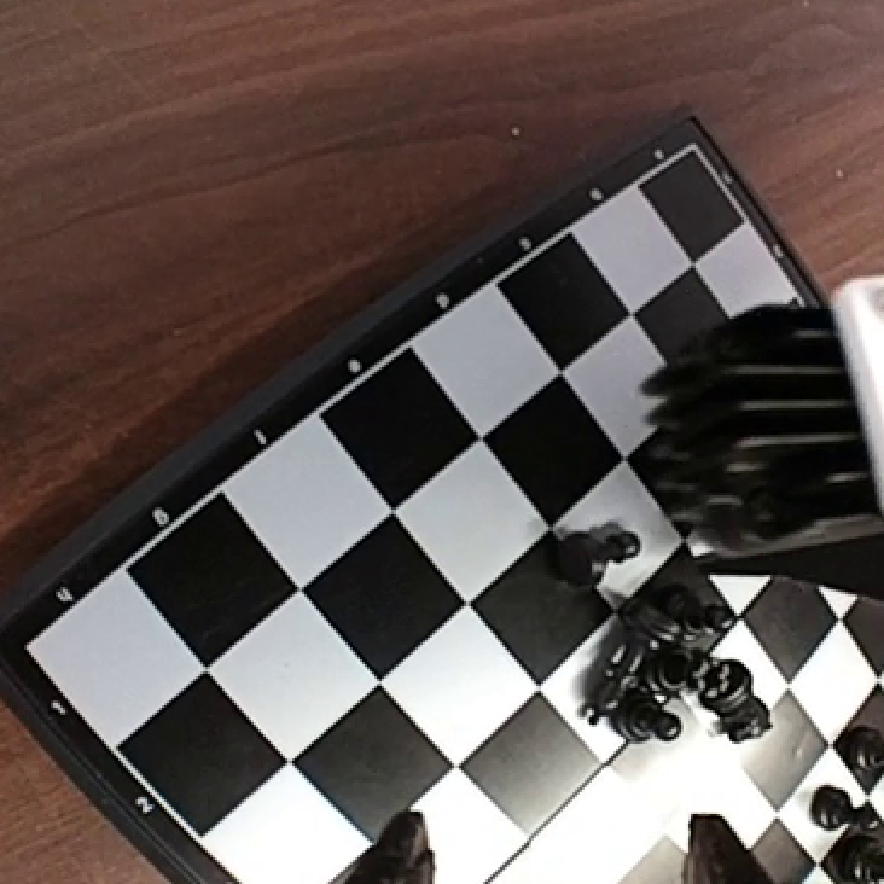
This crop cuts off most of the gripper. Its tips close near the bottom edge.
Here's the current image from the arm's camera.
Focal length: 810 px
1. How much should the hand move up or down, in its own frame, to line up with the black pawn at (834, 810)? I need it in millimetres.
Move 137 mm down.
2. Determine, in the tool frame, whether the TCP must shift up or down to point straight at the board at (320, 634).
Shift down.
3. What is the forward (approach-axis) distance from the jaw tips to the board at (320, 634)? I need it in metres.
Around 0.09 m to go.
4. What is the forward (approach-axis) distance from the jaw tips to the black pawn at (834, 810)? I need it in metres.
Around 0.11 m to go.
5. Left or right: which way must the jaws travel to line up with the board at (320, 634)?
Going by the photo, left.
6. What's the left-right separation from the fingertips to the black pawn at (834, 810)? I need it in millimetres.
Looks like 95 mm to the right.
